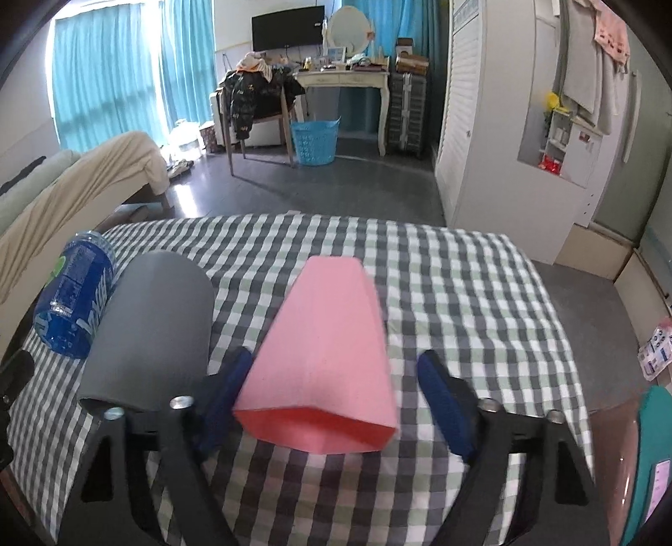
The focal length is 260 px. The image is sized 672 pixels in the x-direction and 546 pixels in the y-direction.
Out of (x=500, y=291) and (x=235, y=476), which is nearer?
(x=235, y=476)

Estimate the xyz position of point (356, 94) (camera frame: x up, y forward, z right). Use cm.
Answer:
(168.8, 187.3, 17.8)

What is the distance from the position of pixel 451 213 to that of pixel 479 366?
3.464 feet

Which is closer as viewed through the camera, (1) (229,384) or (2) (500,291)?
(1) (229,384)

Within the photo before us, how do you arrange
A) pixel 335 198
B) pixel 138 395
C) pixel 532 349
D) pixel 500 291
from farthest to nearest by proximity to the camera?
pixel 335 198 → pixel 500 291 → pixel 532 349 → pixel 138 395

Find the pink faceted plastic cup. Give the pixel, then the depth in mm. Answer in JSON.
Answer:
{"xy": [328, 349], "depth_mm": 93}

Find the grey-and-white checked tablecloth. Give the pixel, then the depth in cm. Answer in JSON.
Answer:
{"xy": [462, 303], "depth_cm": 18.3}

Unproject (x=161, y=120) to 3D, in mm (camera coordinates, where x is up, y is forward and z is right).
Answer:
(2167, 2361, -2341)

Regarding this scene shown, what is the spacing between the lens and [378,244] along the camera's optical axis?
8.89 inches

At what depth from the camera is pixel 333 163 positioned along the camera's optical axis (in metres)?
1.78

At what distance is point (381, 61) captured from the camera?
4.886 feet

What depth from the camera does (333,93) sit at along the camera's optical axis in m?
1.92

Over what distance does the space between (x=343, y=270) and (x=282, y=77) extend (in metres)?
1.70

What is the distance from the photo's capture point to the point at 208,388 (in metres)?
0.07

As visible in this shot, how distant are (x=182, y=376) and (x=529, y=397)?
203mm

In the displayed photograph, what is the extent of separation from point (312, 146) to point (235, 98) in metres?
0.65

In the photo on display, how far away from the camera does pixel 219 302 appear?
18.7 cm

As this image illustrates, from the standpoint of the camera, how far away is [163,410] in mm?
59

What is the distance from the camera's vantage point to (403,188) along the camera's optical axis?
149.6 centimetres
